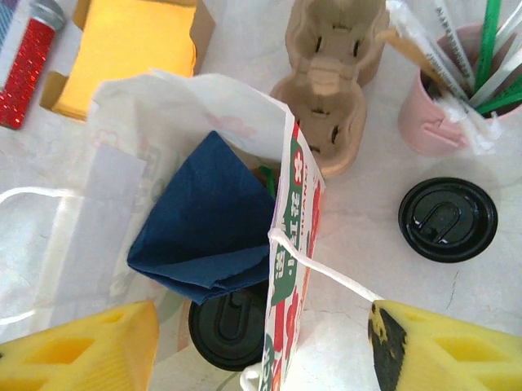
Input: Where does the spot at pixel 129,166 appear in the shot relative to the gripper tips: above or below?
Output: Above
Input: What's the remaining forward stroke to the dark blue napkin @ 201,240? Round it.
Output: 16 cm
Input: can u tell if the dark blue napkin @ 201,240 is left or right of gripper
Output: Left
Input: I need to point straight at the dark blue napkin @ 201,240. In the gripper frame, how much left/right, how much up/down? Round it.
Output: Left by 5 cm, down by 8 cm
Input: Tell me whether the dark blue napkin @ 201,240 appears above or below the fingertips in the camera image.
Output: Above
